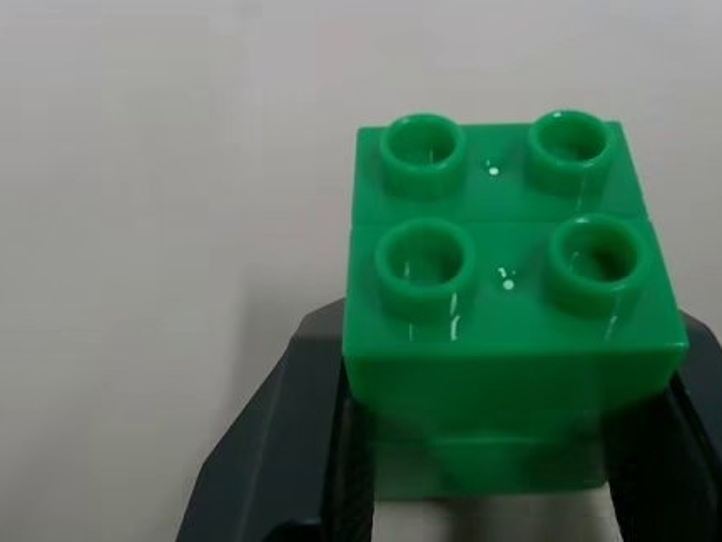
the point at (597, 462) distance from viewpoint: 8 cm.
camera depth of the point at (522, 198): 8 cm.
the green cube @ (510, 295) depth (from camera): 7 cm.
point-to-point distance the green cube @ (510, 295)–the point at (597, 462): 3 cm.
depth of the point at (445, 146): 8 cm.
viewer distance to the point at (527, 521): 9 cm.
